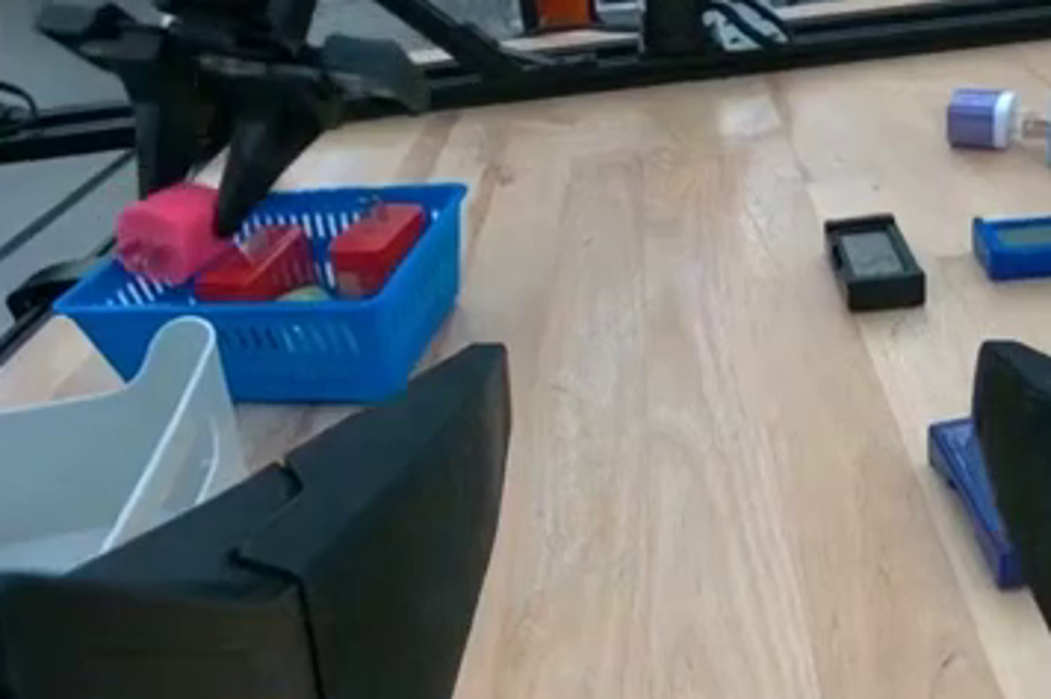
Can I get the width of the pink plug block in inches? -> 1.7 inches
distance camera the pink plug block
[inches] -> 16.2 inches
